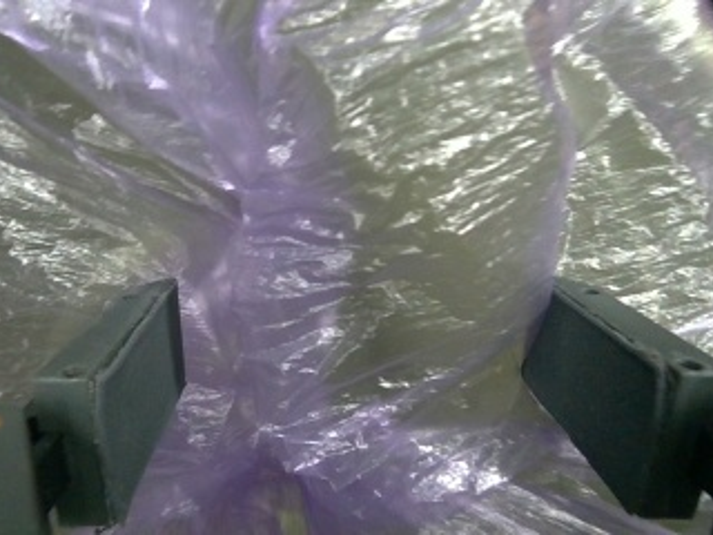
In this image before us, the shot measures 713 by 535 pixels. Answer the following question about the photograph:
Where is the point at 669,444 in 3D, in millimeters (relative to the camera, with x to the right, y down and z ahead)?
(42, 24, 70)

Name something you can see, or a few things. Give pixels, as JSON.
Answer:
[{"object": "bag", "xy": [308, 277]}]

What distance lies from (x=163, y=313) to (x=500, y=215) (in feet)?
0.22

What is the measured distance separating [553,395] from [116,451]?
0.07 metres

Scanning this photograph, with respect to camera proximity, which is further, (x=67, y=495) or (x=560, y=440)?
(x=560, y=440)

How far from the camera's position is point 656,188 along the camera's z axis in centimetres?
11.4

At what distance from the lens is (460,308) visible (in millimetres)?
96

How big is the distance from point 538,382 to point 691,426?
0.095 feet

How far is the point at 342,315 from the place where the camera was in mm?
95

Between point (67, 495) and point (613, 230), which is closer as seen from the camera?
point (67, 495)

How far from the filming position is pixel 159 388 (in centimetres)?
8.3

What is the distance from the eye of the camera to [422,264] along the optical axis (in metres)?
0.09

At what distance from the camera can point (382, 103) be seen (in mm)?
91

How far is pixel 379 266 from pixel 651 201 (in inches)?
2.59

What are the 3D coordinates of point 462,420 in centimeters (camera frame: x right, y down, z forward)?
(2.1, 3.1, 10.0)

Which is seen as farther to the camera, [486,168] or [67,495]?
[486,168]

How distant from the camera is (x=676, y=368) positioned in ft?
0.22

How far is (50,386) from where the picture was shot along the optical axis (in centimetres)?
5.9
